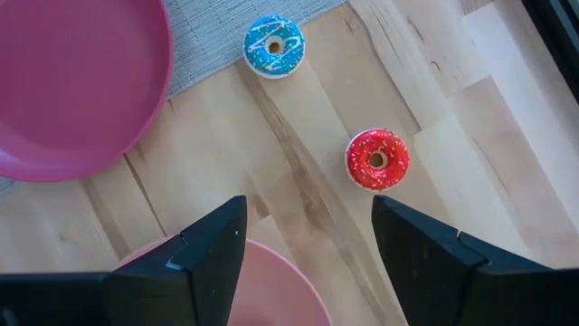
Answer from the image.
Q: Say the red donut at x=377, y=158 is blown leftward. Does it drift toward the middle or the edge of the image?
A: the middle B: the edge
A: A
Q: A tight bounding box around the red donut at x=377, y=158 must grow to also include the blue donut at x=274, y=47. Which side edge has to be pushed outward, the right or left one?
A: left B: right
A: A
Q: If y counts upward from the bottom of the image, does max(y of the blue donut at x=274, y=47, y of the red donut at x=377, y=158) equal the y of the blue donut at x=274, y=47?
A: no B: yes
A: B
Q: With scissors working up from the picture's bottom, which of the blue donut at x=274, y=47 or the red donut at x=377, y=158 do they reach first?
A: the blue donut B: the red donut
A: B
